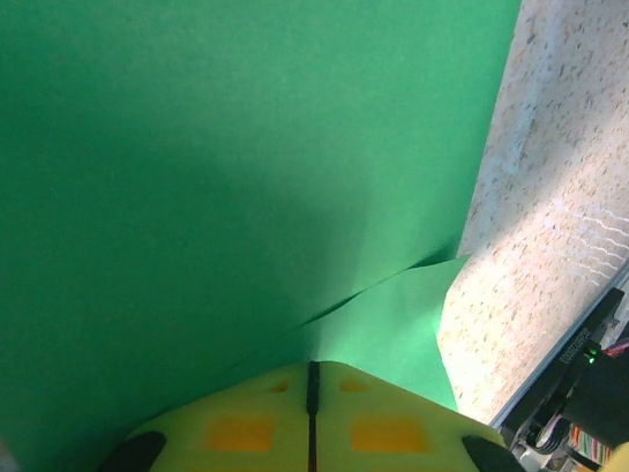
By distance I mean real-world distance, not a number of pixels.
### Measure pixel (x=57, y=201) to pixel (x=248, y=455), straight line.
~0.039 m

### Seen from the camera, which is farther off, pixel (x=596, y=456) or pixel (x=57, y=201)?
Pixel (x=596, y=456), I'd say.

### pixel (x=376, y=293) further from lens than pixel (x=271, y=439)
Yes

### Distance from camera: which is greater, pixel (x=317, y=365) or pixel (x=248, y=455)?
Pixel (x=317, y=365) is further away.

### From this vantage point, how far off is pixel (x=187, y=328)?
The depth is 0.066 m.

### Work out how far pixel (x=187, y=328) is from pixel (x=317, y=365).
Around 0.029 m, point to point.

